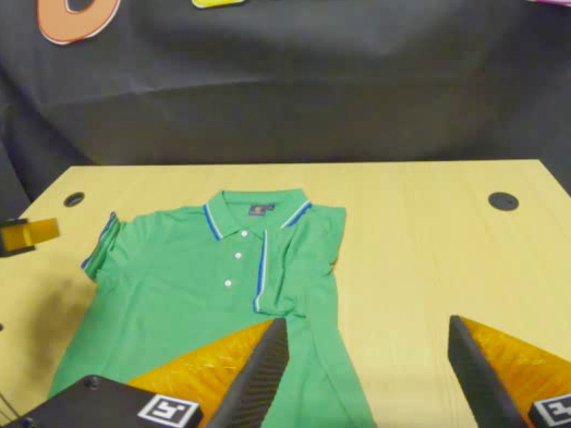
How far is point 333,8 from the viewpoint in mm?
476

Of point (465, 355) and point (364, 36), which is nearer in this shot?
point (465, 355)

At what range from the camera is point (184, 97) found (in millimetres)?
633

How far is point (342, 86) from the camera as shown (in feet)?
1.867

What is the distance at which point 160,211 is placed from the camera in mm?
600

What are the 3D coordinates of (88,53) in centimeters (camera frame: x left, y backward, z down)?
(44.3, -58.6, -35.2)

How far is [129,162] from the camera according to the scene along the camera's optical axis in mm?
763

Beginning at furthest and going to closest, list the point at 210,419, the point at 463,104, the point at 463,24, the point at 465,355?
the point at 463,104 → the point at 463,24 → the point at 465,355 → the point at 210,419

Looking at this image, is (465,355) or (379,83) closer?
(465,355)

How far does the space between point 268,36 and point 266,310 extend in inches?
18.99

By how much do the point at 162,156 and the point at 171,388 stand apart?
710mm

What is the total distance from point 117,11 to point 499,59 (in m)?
0.742

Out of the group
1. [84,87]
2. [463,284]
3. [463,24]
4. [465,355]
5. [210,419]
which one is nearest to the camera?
[210,419]

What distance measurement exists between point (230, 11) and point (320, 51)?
184 mm

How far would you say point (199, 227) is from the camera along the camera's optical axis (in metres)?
0.558

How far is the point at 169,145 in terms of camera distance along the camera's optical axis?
71.5 centimetres

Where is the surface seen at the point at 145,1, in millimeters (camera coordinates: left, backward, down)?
(297, -513, -431)

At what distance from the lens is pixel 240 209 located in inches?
23.01

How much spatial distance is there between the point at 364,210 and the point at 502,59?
15.55 inches

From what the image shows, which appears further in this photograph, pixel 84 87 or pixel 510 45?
pixel 84 87

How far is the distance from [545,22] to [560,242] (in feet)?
1.439

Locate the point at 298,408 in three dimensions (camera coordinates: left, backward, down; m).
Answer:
(0.001, -0.294, 0.216)

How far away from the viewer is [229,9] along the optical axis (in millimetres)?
506
